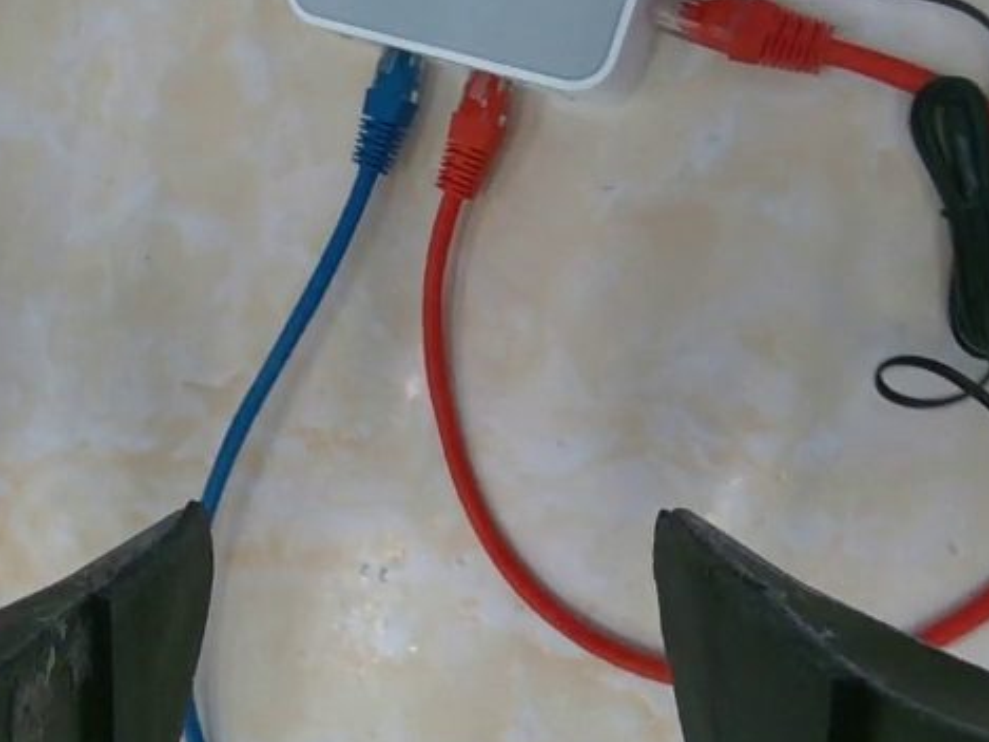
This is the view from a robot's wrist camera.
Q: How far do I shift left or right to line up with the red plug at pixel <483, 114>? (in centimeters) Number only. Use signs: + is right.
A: 1.2
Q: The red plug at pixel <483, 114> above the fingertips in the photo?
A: yes
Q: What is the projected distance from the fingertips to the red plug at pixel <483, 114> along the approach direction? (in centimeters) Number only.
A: 13.9
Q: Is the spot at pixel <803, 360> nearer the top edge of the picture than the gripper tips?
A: yes
